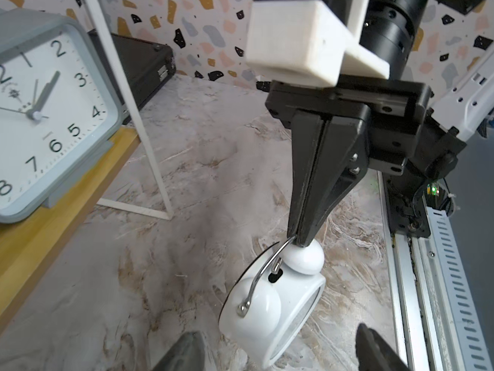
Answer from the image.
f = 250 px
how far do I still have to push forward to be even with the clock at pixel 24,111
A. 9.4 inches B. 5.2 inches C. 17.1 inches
B.
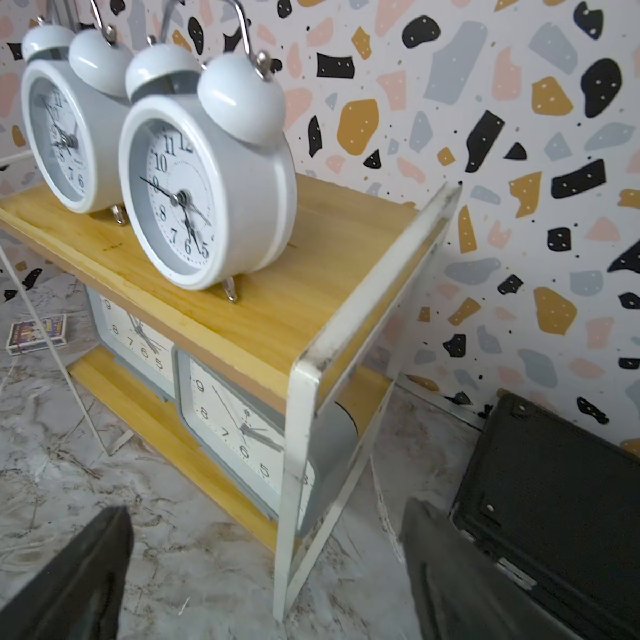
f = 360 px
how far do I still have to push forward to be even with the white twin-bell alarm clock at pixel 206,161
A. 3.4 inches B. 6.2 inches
A.
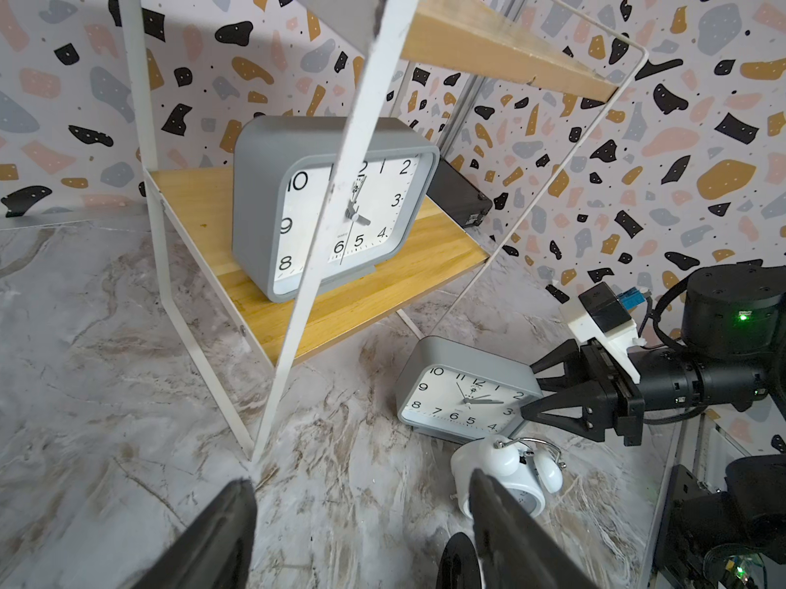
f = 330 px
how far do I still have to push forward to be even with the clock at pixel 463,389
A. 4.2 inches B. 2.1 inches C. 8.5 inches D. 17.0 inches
C.
